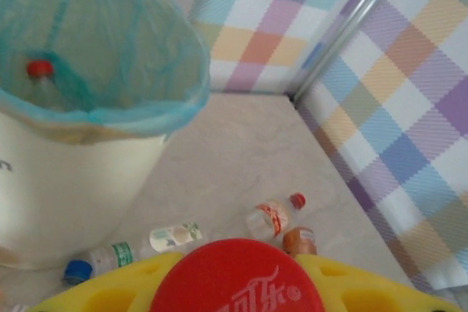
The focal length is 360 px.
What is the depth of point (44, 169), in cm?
28.2
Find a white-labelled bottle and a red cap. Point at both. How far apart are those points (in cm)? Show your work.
White-labelled bottle: pixel (182, 237), depth ≈ 50.2 cm
Red cap: pixel (236, 296), depth ≈ 6.8 cm
Gap in the image plane ≈ 13.4 cm
Depth gap = 50.2 - 6.8 = 43.4 cm
Straight-line distance = sqrt(gap in the image plane^2 + depth gap^2) = sqrt(13.4^2 + 43.4^2) = 45.4 cm
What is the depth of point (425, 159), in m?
0.781
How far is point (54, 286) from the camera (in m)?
0.437
